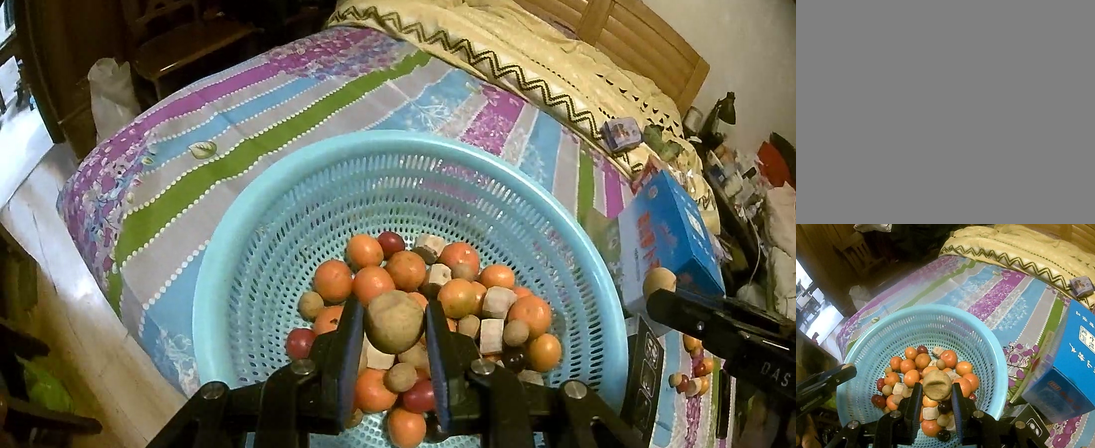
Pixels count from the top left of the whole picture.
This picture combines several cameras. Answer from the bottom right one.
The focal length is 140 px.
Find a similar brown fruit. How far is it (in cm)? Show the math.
Pixel: (936, 384)
Edge pixels: (932, 399), (942, 370)
Size in pixels = √((942 - 932)² + (399 - 370)²) = 31 px
Actual size ≈ 2.6 cm
Distance from the camera = focal length · actual size / size in pixels = 140 · 2.6 / 31 = 11.7 cm
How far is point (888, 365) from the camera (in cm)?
38.0
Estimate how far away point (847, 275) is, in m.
1.005
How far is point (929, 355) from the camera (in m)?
0.367
